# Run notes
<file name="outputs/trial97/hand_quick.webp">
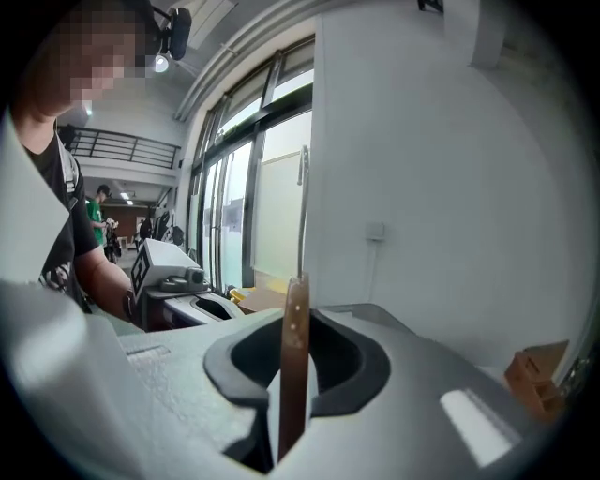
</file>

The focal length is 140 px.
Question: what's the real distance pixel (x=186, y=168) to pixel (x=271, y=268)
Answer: Going straight from pixel (x=186, y=168) to pixel (x=271, y=268) covers 11.9 feet.

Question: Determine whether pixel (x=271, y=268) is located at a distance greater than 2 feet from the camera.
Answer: yes

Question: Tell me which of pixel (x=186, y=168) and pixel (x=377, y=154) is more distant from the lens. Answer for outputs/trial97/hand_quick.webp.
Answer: Looking at pixel (x=186, y=168) and pixel (x=377, y=154), the one further back is pixel (x=186, y=168).

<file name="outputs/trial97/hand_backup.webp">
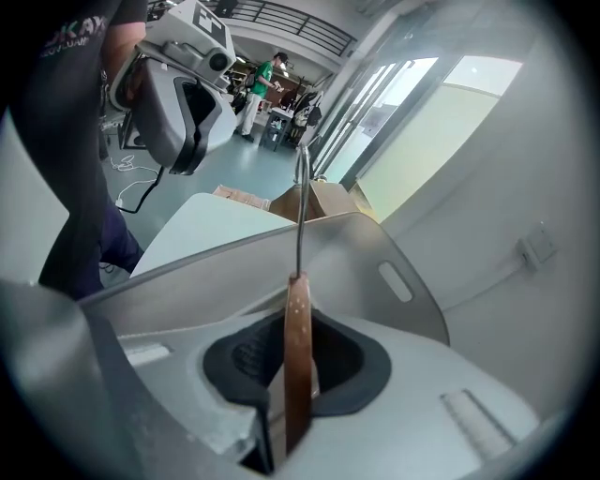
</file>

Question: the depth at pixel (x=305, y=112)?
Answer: Pixel (x=305, y=112) appears at a camera distance of 8.0 feet.

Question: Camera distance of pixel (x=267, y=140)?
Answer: From the viewpoint of this photo, pixel (x=267, y=140) is 7.9 feet away.

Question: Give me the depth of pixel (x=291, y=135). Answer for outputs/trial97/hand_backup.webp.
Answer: Seen from the camera, pixel (x=291, y=135) lies at a depth of 9.7 feet.

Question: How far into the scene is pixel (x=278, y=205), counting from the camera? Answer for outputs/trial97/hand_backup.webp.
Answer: Along the camera's viewing axis, pixel (x=278, y=205) is 2.6 feet out.

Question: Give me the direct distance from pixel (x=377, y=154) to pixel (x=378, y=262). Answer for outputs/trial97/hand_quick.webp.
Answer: Straight-line distance, pixel (x=377, y=154) to pixel (x=378, y=262): 1.7 feet.

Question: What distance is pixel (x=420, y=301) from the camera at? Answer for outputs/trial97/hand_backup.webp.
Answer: The distance from the camera to pixel (x=420, y=301) is 0.6 feet.

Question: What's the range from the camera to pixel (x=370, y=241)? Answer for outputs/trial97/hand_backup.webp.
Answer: From the lens, pixel (x=370, y=241) is about 0.7 feet away.

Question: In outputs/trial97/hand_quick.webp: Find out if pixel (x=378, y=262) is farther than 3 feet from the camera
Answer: no

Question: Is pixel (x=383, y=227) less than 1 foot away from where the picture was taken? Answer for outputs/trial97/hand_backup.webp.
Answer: no

